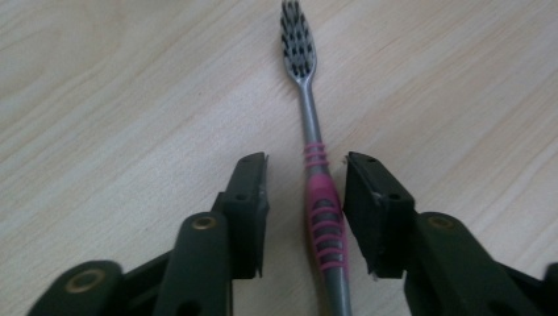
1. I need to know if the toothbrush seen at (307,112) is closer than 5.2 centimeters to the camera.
no
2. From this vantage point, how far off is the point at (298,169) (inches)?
4.5
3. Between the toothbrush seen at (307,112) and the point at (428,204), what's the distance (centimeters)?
6.3
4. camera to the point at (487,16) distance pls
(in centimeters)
13.1
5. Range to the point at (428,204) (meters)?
0.118
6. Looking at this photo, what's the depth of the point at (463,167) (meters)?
0.121
